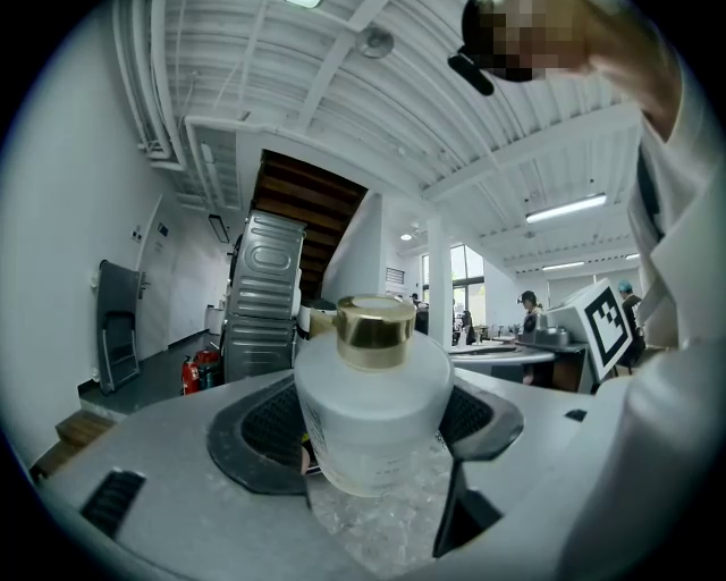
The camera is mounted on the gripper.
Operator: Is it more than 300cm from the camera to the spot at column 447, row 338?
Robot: No
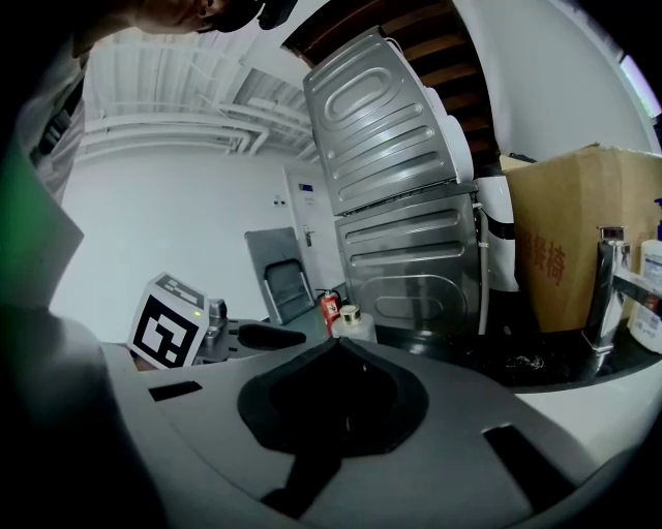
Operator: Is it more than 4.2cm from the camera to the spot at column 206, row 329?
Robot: Yes
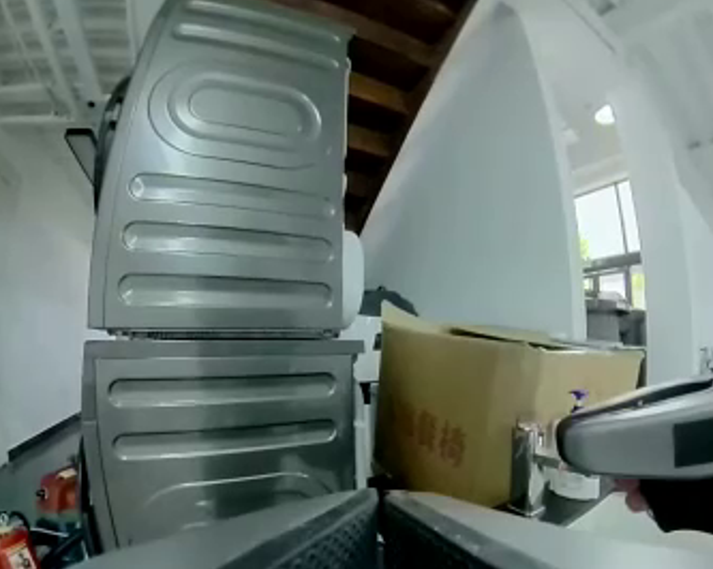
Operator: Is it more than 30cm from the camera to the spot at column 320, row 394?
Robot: Yes
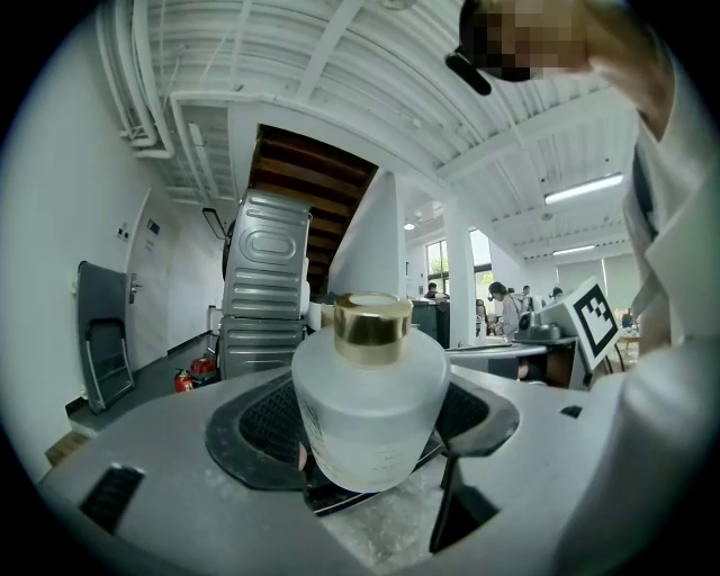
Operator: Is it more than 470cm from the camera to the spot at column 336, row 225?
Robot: No
